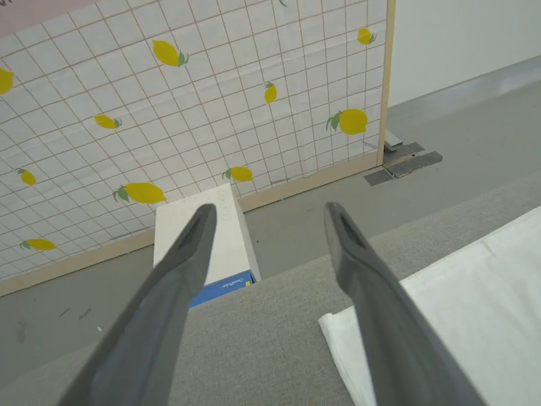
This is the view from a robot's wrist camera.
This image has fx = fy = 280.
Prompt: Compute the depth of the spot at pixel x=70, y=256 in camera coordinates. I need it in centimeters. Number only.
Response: 82.1

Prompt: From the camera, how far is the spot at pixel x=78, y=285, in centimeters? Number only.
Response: 84.3

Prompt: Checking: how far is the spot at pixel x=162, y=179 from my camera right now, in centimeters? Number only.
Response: 71.3

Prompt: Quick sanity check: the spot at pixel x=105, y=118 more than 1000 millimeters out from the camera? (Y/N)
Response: N.

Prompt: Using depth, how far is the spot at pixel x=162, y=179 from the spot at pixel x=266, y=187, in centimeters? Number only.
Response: 29.9

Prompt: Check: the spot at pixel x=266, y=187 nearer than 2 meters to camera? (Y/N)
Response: Y.

